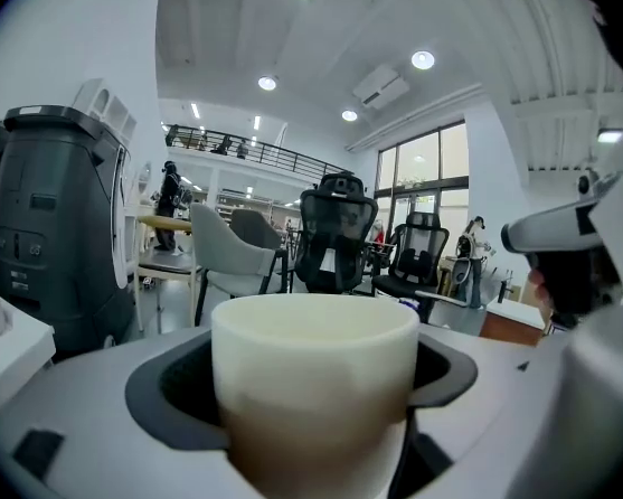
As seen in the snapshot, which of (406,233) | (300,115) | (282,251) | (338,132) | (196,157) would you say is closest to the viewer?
(282,251)

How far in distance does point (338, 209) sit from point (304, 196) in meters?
0.24

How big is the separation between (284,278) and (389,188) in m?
5.57

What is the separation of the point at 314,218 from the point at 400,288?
2.813 feet

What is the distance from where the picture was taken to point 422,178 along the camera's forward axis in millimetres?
4114

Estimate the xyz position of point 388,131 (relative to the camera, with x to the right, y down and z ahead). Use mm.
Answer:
(2473, -3725, 4409)

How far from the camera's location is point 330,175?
3.456ft

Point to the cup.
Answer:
(314, 376)

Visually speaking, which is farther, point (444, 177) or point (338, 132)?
point (338, 132)

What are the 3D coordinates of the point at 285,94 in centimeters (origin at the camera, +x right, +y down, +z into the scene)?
(-87.2, -530.7, 447.5)

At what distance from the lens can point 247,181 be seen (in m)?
5.65

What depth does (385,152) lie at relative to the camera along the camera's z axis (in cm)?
539.8

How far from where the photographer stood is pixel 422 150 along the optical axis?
161.10 inches

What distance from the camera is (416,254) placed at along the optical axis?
1487mm

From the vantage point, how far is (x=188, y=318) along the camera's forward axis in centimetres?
99.6

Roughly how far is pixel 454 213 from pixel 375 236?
2303 millimetres

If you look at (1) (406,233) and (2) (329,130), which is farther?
(2) (329,130)

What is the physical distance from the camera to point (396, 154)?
4.93m
